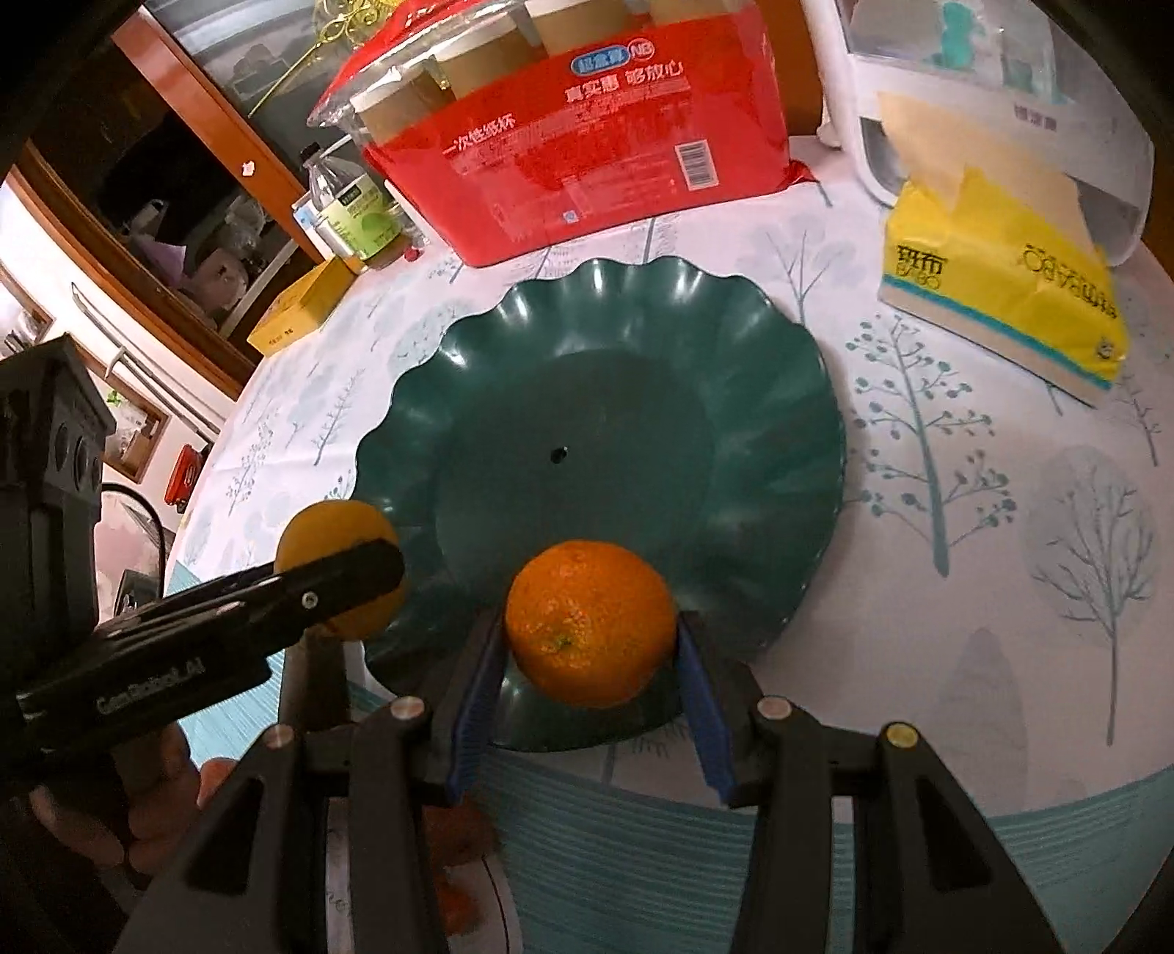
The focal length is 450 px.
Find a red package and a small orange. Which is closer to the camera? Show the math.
Red package: at (654, 120), depth ≈ 20.3 cm
Small orange: at (588, 610), depth ≈ 9.9 cm
Compare the depths: 9.9 < 20.3
Closer to the camera: small orange
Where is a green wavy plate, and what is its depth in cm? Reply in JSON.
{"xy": [650, 409], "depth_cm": 19.5}
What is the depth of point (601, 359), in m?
0.221
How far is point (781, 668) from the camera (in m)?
0.136
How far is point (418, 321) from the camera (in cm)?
34.2
